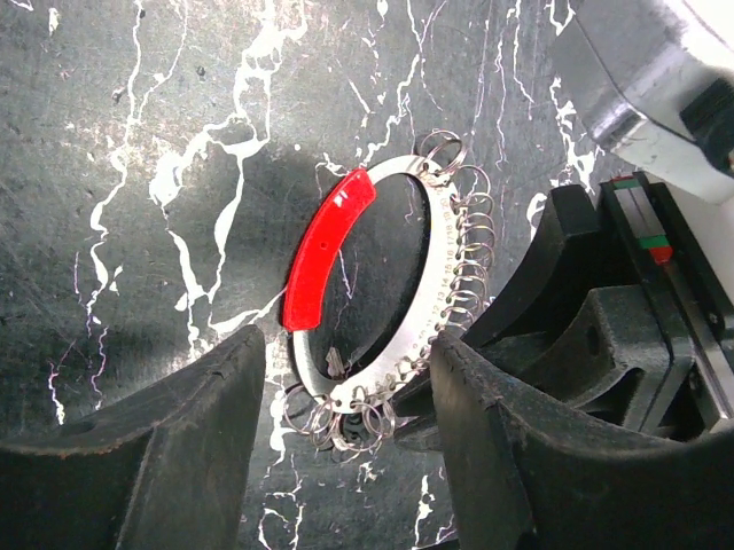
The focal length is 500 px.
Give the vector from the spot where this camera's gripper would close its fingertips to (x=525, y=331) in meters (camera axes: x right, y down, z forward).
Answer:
(0.062, 0.001, 0.025)

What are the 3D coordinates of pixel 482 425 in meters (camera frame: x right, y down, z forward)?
(0.021, 0.027, 0.089)

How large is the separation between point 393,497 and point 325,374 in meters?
0.088

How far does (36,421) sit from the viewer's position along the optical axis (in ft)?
0.575

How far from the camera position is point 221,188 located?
20.3cm

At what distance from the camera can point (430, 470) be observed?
28.2 cm

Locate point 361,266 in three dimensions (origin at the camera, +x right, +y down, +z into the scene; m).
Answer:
(-0.003, -0.004, 0.243)

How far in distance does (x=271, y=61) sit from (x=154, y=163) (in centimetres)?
6.6

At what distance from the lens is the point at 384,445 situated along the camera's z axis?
262 millimetres

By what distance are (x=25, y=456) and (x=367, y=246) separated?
0.207 metres

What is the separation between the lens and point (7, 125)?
0.162m

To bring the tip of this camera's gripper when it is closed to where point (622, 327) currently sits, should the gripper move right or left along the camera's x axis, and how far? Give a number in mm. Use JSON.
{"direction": "right", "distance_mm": 67}

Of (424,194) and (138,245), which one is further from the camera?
(424,194)

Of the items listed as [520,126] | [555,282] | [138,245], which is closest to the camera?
[555,282]

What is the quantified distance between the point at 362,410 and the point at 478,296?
0.316ft

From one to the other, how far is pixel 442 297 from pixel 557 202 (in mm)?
129

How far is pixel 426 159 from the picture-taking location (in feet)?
0.845

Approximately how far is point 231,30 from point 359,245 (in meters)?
0.108

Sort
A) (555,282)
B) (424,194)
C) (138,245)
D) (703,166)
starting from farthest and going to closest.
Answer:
(424,194) > (138,245) > (555,282) > (703,166)

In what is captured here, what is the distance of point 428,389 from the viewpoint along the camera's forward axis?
20.0 cm

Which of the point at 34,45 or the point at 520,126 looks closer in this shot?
the point at 34,45

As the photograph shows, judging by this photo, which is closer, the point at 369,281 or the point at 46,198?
the point at 46,198

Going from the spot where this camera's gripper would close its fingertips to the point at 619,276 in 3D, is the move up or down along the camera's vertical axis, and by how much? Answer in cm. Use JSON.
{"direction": "up", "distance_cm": 1.9}

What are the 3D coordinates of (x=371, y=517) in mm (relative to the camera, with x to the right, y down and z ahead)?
(2, 130, 262)

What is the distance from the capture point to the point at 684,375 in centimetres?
11.8

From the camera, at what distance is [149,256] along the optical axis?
191 millimetres

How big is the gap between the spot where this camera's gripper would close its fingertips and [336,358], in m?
0.094
